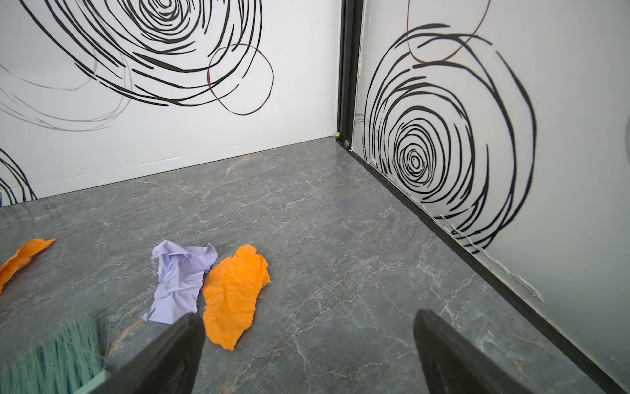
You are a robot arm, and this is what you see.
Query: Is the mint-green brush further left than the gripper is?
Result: Yes
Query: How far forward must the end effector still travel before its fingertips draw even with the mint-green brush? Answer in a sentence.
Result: The approach depth from the fingertips to the mint-green brush is about 4.4 cm.
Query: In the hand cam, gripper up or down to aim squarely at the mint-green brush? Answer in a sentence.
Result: Pointing the TCP at the mint-green brush means moving it in the image down.
